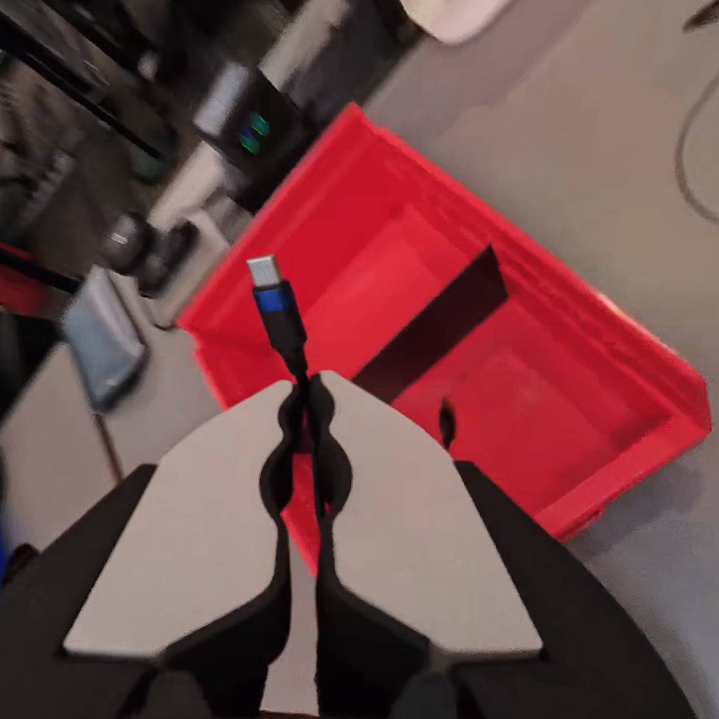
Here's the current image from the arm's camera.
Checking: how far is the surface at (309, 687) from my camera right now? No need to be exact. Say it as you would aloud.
thirty-six centimetres
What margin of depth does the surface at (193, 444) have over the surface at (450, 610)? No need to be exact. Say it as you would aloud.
three centimetres
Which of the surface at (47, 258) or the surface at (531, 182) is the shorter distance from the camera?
the surface at (531, 182)
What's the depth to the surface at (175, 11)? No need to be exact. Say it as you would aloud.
one hundred ninety-two centimetres
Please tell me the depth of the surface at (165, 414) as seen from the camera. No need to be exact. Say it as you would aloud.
fifty-four centimetres
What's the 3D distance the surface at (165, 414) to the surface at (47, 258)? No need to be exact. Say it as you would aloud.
two hundred eighteen centimetres
